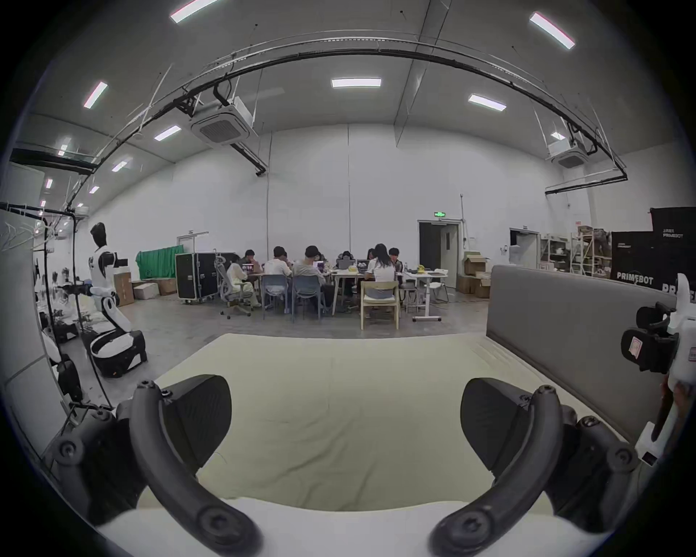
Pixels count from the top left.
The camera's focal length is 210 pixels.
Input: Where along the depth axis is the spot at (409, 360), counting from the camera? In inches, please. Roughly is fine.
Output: Roughly 42 in
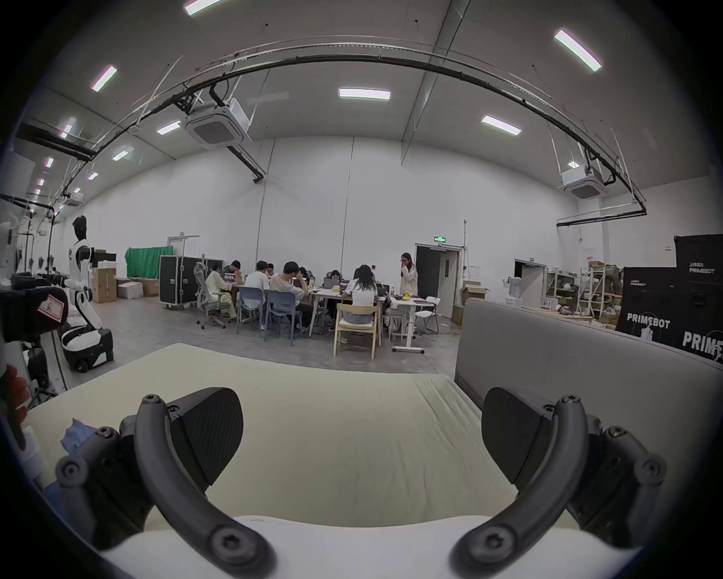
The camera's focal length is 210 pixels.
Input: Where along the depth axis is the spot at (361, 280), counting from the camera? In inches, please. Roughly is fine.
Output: Roughly 115 in
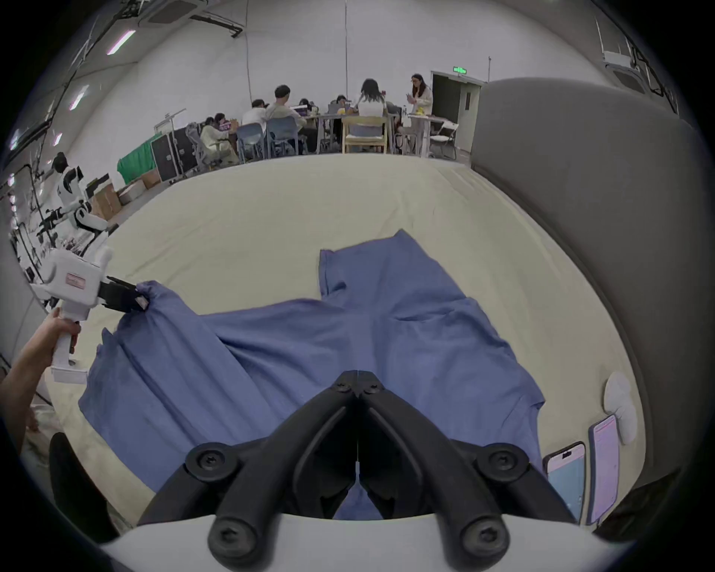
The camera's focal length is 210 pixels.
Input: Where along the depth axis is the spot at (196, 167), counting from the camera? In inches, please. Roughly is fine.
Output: Roughly 149 in
